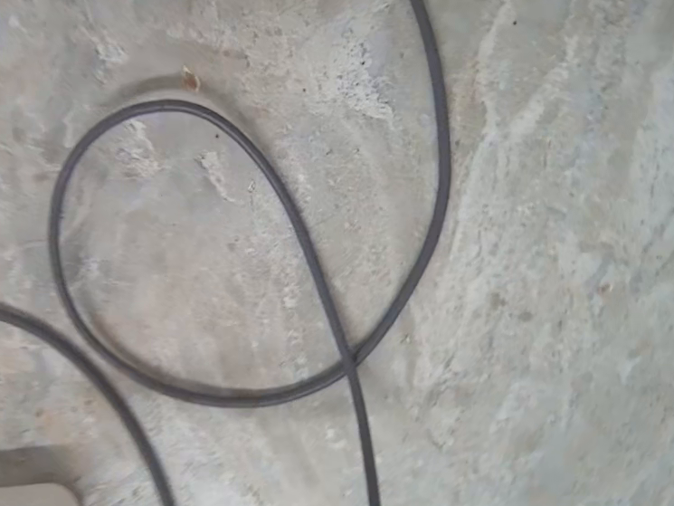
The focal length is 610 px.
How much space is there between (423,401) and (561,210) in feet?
0.322

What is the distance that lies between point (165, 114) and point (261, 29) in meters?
0.058

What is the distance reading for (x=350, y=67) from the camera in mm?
278

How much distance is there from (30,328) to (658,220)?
28.7 centimetres

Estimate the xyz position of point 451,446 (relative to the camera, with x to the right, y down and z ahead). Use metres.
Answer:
(0.049, 0.081, 0.285)

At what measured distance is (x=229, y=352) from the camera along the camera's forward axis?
28.2 centimetres

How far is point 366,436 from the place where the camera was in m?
0.261

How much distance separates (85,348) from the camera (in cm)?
28.1

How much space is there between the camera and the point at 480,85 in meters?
0.279

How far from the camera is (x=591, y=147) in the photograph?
0.923 feet

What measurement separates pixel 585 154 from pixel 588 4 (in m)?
0.060

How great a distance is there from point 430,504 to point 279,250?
0.127 meters

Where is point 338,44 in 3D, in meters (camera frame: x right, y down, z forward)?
(-0.001, -0.088, 0.278)

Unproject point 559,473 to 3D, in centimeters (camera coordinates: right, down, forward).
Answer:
(9.4, 9.0, 28.6)

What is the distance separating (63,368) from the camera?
281mm

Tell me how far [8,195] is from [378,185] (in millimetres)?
179

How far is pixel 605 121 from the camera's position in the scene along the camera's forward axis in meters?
0.281

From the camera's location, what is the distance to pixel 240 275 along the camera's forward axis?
0.920 ft
